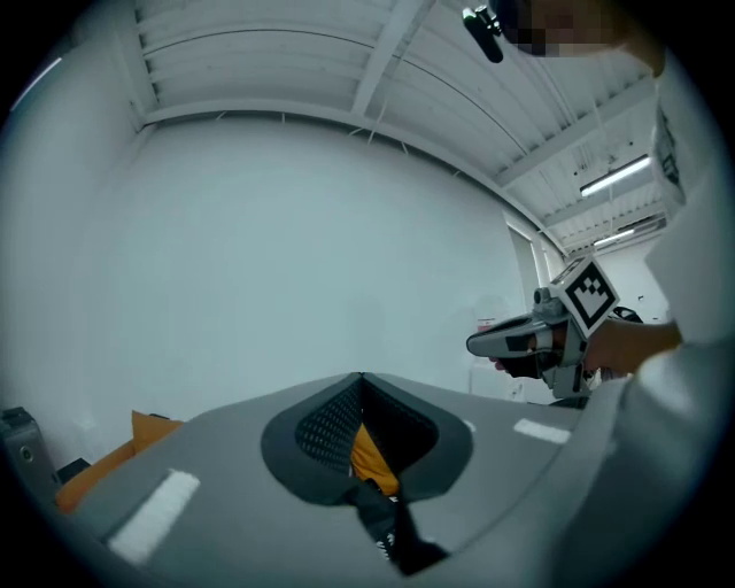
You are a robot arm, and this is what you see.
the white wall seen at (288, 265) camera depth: 823mm
